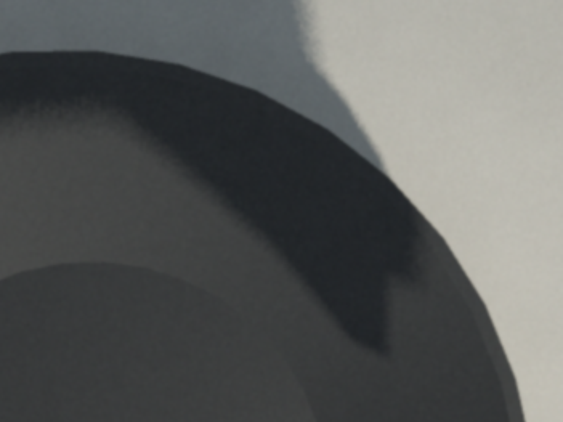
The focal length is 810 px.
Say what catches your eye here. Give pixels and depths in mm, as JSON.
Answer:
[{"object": "plate", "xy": [159, 360], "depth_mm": 165}]

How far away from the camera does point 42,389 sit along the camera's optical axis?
0.536 feet

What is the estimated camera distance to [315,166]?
0.504ft

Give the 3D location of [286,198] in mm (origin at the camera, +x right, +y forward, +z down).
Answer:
(1, 158, -2)

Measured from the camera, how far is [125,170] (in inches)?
6.32

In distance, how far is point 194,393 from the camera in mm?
165

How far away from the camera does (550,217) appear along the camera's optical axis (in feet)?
0.58

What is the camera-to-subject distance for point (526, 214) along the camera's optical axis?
0.18 metres

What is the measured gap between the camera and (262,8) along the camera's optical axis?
180 millimetres

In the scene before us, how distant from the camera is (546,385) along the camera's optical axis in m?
0.17
